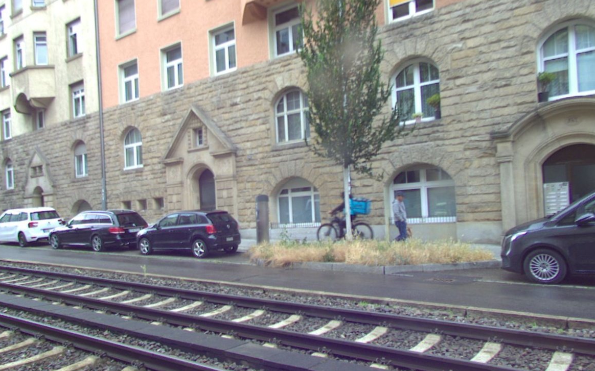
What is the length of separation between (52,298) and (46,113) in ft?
76.4

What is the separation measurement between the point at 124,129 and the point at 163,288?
1683 cm

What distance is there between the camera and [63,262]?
1509 centimetres

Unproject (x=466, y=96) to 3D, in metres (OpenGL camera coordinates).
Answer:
(4.78, 2.47, -15.55)

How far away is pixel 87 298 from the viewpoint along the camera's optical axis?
9.21 metres

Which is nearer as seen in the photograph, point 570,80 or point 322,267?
point 322,267

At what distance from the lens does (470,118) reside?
1546 centimetres

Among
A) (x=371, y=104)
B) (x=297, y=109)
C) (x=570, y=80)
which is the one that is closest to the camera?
(x=371, y=104)

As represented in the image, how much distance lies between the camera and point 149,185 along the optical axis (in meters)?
23.2

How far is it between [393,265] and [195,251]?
6.42 metres

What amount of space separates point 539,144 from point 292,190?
27.4ft

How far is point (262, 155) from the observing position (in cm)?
1957

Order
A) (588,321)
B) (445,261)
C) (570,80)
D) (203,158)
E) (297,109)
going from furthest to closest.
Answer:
1. (203,158)
2. (297,109)
3. (570,80)
4. (445,261)
5. (588,321)

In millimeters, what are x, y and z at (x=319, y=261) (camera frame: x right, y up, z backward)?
(528, -1832, -12772)

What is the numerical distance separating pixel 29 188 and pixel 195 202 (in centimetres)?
1365

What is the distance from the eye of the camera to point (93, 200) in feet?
84.4

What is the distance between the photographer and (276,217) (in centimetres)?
1968

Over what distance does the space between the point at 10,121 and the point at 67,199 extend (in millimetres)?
8167

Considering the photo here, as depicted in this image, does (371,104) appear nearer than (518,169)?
Yes

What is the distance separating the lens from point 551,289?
9904 mm

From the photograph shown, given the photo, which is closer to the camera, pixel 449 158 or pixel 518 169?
pixel 518 169

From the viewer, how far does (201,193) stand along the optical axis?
22.3 m

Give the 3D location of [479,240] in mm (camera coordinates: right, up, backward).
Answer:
(5082, -1546, -15233)
